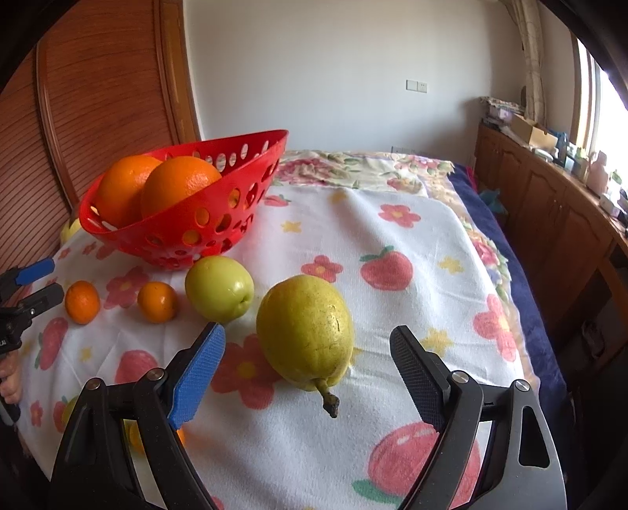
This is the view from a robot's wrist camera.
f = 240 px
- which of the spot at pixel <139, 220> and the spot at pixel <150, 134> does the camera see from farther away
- the spot at pixel <150, 134>
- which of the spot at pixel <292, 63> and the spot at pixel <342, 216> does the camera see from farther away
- the spot at pixel <292, 63>
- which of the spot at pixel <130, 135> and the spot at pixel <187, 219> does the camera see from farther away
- the spot at pixel <130, 135>
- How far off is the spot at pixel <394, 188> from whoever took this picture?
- 92.5 centimeters
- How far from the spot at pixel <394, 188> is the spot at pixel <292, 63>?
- 149.5 centimeters
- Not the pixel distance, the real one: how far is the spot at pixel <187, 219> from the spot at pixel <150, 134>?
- 117.6 centimeters
